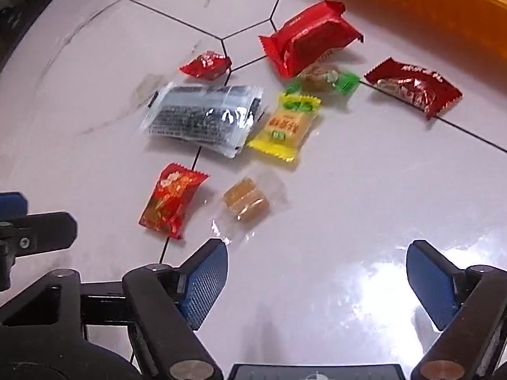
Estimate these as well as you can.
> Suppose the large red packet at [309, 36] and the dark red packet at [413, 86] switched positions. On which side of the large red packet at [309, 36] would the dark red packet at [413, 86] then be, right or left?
Left
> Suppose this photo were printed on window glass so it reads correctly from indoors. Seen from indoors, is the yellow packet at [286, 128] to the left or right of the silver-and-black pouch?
Right
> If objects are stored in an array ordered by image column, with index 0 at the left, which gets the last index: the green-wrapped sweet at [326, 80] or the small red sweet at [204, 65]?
The green-wrapped sweet
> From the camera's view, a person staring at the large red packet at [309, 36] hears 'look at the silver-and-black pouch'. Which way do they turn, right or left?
Left
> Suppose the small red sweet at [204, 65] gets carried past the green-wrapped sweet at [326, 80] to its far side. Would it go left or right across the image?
Right
